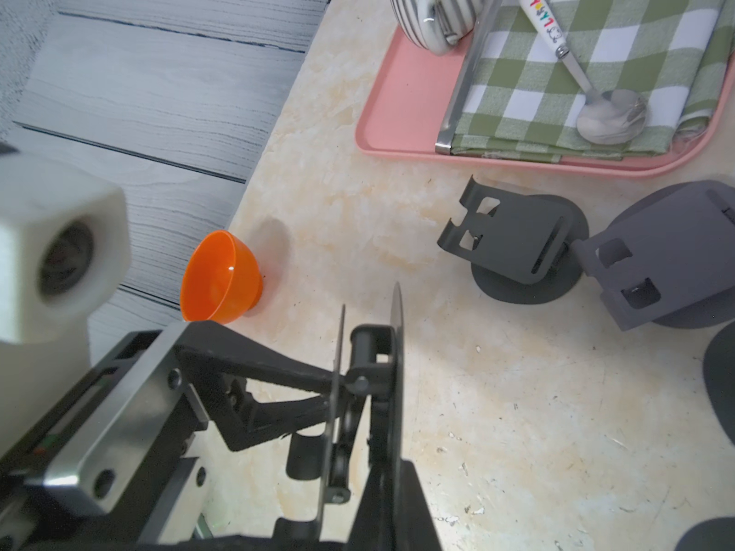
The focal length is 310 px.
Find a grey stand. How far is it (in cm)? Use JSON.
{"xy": [525, 267], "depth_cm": 21.7}
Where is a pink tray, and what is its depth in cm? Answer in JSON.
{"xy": [402, 115], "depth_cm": 33.7}
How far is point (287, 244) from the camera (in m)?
0.39
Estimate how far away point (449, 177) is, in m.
0.29
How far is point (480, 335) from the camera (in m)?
0.24
